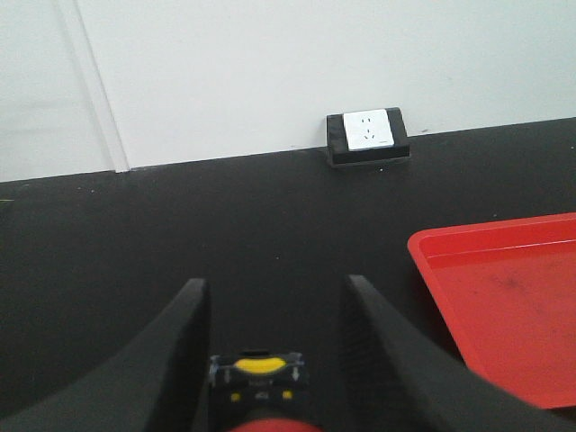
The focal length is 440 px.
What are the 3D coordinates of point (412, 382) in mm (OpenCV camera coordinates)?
(21, 30, 71)

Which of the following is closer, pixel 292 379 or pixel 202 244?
pixel 292 379

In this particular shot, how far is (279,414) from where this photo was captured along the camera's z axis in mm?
96

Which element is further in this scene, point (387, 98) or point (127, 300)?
point (387, 98)

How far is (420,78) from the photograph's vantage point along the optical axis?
873 mm

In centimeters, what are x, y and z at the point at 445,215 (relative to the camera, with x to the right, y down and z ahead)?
(25.5, 3.0, 67.8)

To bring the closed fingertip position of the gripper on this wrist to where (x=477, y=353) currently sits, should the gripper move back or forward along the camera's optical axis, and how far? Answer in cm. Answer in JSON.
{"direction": "forward", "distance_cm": 34.0}

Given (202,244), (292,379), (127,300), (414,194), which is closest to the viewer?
(292,379)

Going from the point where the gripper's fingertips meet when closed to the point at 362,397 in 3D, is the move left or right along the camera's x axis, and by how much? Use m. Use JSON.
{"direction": "right", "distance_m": 0.018}

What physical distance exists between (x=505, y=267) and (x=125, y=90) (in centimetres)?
71.6

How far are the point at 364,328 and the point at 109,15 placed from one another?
840 millimetres

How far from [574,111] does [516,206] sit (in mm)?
398

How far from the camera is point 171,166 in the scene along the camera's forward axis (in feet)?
3.057

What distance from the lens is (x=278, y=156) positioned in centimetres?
92.1

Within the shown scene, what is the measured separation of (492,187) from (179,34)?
1.984 feet

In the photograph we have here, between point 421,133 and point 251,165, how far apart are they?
36.2cm

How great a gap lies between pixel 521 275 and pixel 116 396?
22.96 inches

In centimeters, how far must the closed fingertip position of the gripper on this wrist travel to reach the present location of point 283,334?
41.4

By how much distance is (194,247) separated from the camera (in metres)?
0.677

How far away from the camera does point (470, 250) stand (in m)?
0.595

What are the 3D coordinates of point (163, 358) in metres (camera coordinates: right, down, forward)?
(-0.020, 0.028, 0.078)

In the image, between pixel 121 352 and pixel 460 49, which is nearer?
pixel 121 352

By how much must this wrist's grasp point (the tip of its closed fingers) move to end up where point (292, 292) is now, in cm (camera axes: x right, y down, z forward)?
(1.8, 9.4, 45.0)

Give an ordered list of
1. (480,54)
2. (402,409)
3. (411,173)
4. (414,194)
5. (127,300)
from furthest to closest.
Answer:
(480,54)
(411,173)
(414,194)
(127,300)
(402,409)

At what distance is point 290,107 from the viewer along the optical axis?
892 mm

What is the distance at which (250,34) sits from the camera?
0.817 meters

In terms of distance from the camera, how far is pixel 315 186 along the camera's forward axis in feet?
2.608
